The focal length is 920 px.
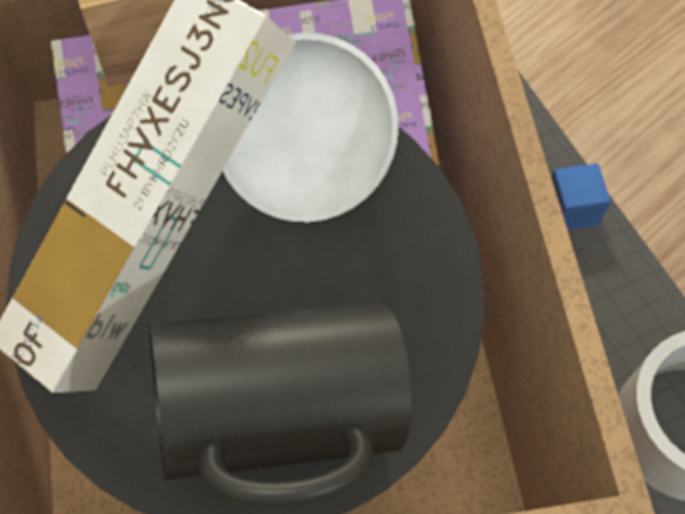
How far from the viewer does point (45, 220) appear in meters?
0.479

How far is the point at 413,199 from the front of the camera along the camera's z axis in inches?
19.72

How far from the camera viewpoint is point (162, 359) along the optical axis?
1.277ft

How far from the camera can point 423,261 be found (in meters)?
0.494

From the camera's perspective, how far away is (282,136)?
0.501 meters

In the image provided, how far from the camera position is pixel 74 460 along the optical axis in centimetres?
44.0

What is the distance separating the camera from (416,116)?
0.573 m

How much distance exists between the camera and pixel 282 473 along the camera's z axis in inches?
17.96
